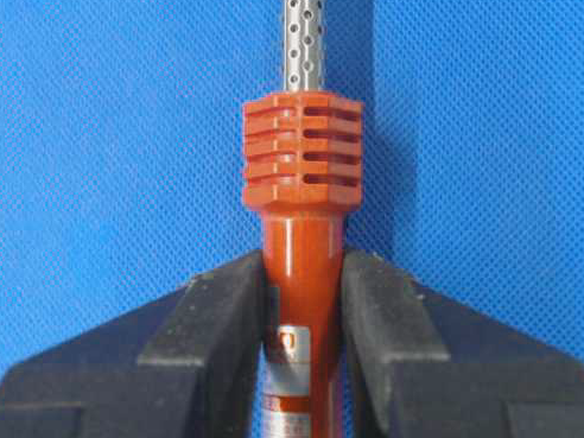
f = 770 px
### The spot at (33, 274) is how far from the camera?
Approximately 16.9 centimeters

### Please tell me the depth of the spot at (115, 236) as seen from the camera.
Approximately 16.9 centimeters

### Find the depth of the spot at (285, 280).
Approximately 15.2 centimeters

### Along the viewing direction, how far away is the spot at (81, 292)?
Approximately 16.8 centimeters

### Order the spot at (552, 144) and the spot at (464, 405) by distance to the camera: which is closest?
The spot at (464, 405)

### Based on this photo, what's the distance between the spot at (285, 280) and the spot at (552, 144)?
Approximately 6.3 centimeters

